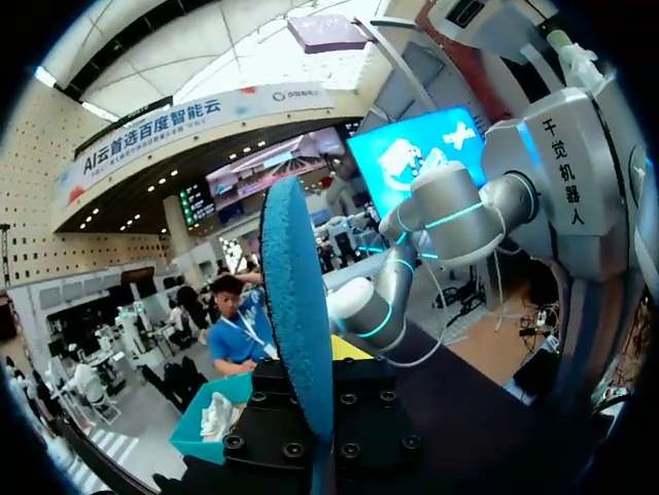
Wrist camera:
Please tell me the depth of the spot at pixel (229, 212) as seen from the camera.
5.92 m
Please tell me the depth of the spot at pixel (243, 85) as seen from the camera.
3.97 m
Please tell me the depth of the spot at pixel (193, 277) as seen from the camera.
5.91 m
